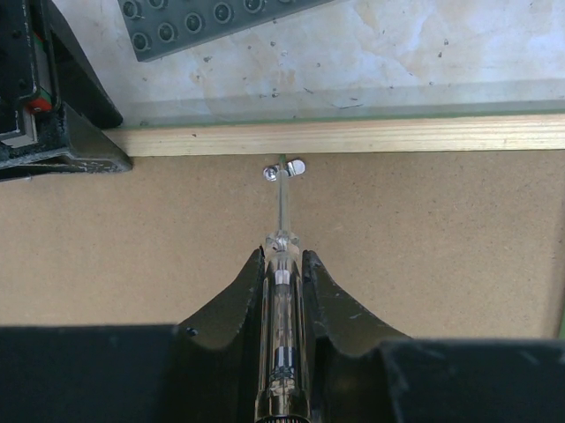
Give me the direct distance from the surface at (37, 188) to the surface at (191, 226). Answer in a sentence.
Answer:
The 3D distance between the surface at (37, 188) and the surface at (191, 226) comes to 112 mm.
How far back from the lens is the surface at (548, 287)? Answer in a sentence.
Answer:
Seen from the camera, the surface at (548, 287) lies at a depth of 186 mm.
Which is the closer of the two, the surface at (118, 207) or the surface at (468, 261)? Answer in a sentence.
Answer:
For the surface at (118, 207) versus the surface at (468, 261), closer to the camera is the surface at (468, 261).
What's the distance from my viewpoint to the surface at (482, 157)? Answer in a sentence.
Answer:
The surface at (482, 157) appears at a camera distance of 175 mm.
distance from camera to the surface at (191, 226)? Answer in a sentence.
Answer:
From where the picture was taken, the surface at (191, 226) is about 228 mm away.
